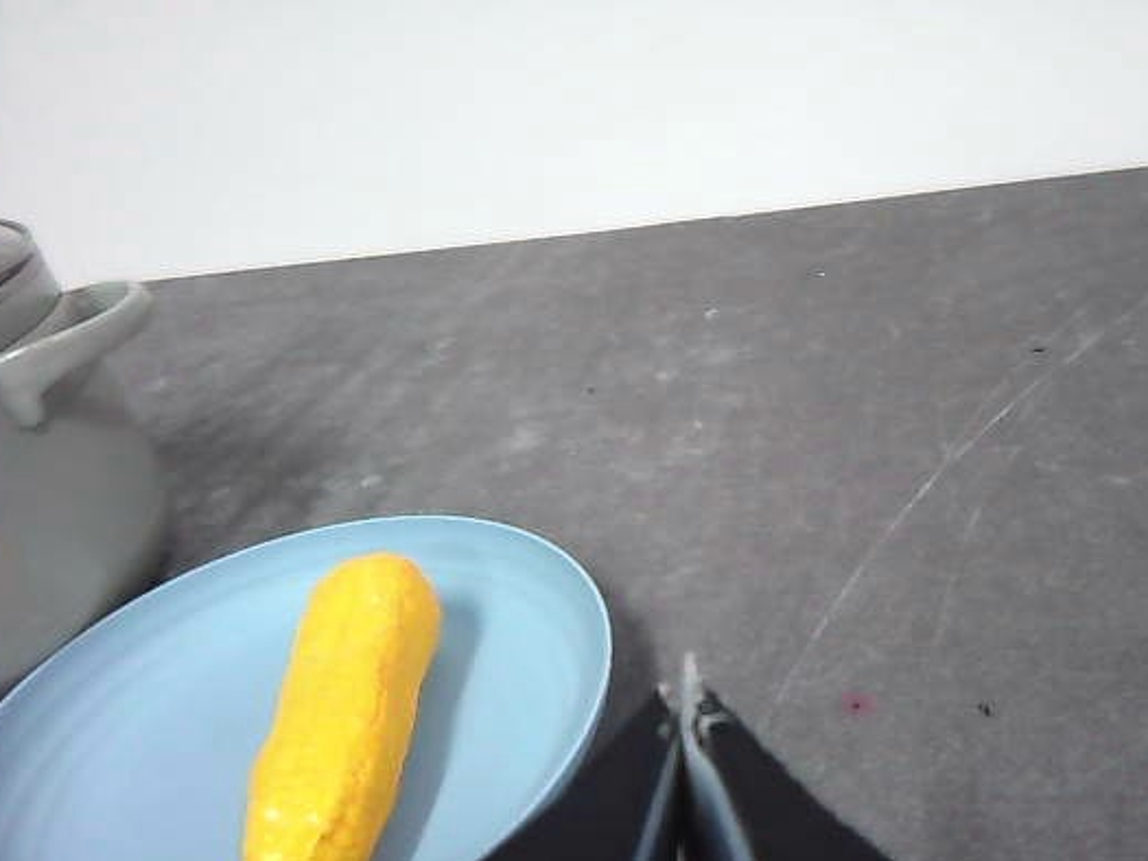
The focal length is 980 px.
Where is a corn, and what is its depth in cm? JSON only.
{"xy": [324, 781], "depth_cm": 25.4}
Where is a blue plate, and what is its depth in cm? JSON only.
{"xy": [110, 765], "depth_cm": 31.5}
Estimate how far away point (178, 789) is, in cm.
30.2
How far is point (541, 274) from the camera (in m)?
0.688
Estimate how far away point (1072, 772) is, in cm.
26.4
